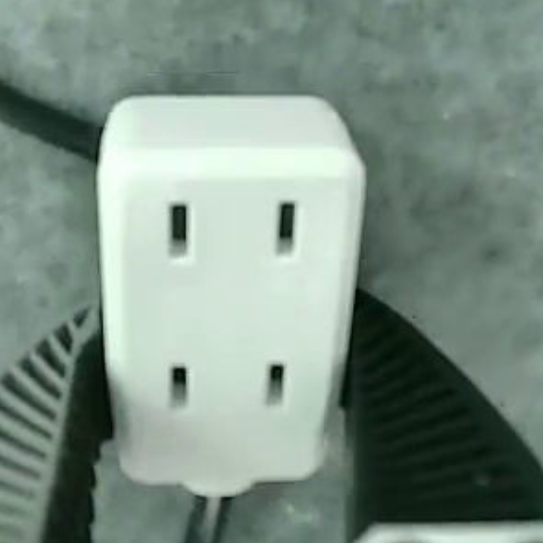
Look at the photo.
Input: How wide must the gripper open to fit around the white plug seen at (229, 197) (cm)? No need to be exact. Spell it out.
Output: three centimetres
Input: Longest side of the white plug seen at (229, 197) — how long (cm)? No need to be exact. Spell it out.
Output: five centimetres
Input: What distance separates the white plug seen at (229, 197) from the camera (cm)? No need to be exact. Spell it out.
Output: nine centimetres
